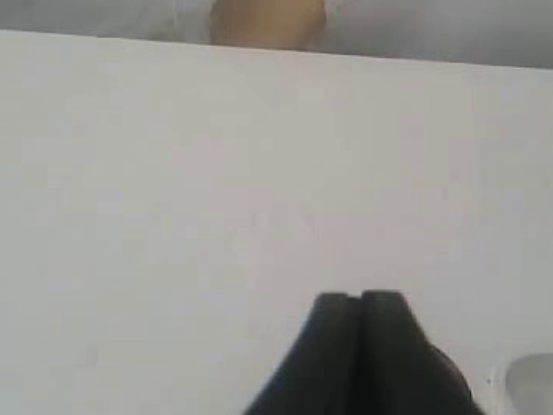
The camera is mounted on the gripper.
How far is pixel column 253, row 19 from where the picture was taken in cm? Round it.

76 cm

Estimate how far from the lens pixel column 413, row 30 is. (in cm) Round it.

76 cm

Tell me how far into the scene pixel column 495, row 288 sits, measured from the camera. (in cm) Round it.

44 cm

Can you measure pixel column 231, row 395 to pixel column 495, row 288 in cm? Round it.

17 cm

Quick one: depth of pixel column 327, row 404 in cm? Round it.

9 cm

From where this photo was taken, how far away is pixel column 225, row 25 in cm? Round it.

77 cm

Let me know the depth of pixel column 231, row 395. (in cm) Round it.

37 cm

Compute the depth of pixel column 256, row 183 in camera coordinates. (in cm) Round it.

53 cm

